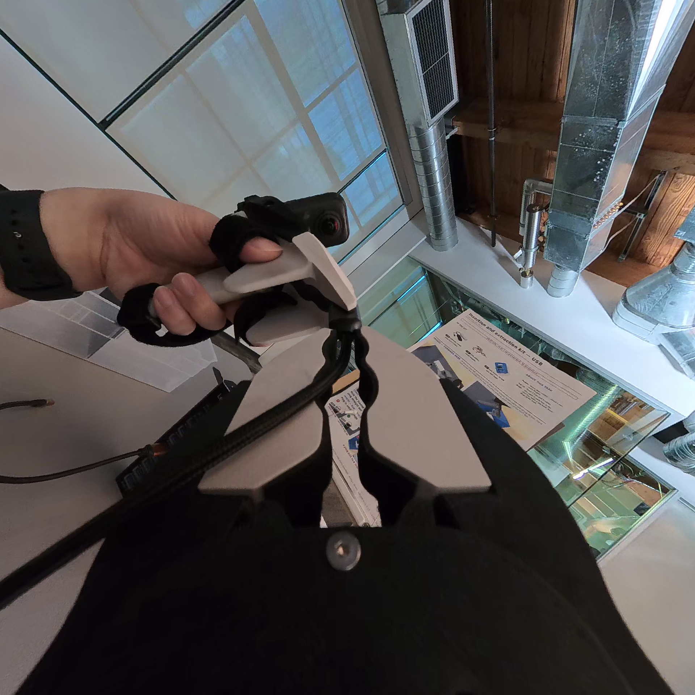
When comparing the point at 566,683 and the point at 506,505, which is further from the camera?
the point at 506,505

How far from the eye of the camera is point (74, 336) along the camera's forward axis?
0.392 metres

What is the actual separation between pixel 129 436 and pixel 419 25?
2.708 meters

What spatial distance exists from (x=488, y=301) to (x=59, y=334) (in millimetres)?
3284

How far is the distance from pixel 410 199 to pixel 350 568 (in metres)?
4.183

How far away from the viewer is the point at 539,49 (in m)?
2.077

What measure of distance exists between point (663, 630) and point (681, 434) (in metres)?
1.669

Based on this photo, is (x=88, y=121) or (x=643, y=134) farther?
(x=88, y=121)

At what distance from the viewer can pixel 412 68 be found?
2.007 meters

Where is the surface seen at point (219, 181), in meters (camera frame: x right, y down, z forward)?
(-1.129, -1.457, 2.566)

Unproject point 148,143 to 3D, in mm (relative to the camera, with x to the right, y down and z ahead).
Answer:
(-1484, -1525, 2176)

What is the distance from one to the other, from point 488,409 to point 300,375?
0.508m

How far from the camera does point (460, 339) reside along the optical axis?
62.5cm

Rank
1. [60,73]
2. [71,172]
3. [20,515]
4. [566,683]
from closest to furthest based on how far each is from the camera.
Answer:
[566,683] < [20,515] < [60,73] < [71,172]

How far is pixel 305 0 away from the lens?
2.184m

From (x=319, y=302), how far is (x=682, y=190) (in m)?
3.171

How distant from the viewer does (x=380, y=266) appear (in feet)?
12.257

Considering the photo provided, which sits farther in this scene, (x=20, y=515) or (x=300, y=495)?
(x=20, y=515)

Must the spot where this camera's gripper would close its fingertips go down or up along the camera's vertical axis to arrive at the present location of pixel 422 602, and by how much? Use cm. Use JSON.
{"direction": "down", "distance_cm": 4.6}

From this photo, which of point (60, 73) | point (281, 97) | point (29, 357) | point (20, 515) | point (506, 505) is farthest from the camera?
point (281, 97)

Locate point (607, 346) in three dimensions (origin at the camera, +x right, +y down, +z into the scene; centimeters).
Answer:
(214.9, -0.7, 241.2)

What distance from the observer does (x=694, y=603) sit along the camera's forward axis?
2.484 meters

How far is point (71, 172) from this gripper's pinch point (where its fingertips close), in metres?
2.924

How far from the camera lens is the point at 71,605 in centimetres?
22.8

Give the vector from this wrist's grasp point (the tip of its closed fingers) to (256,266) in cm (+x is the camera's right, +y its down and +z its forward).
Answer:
(-5.1, -3.9, 2.3)

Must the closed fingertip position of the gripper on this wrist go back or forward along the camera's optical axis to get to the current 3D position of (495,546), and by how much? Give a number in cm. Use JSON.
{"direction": "back", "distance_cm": 9.2}

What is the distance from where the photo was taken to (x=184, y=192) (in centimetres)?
247.5
